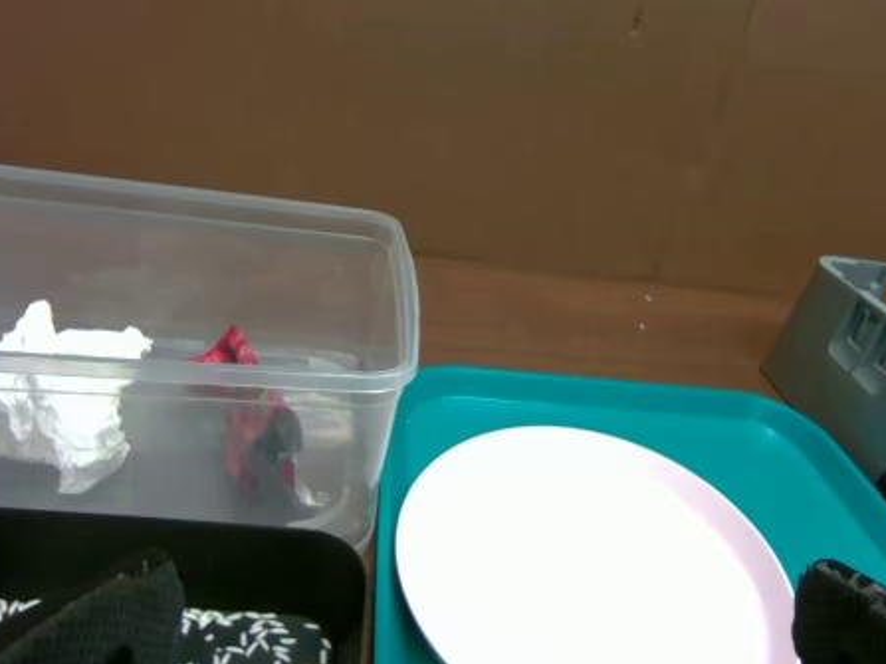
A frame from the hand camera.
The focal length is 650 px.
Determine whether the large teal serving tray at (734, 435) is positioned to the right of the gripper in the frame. Yes
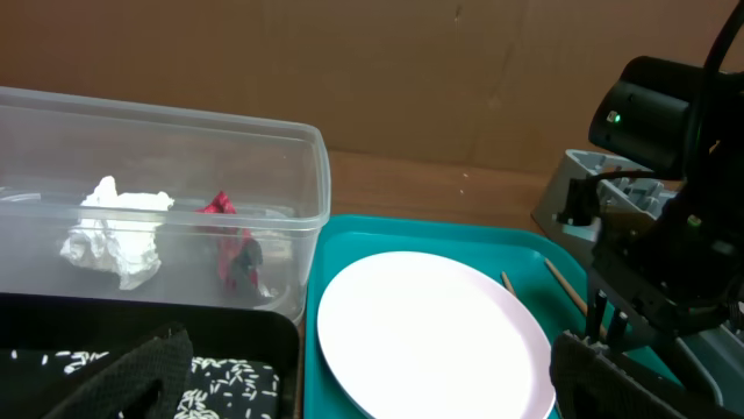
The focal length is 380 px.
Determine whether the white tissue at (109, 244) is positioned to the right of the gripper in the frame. No
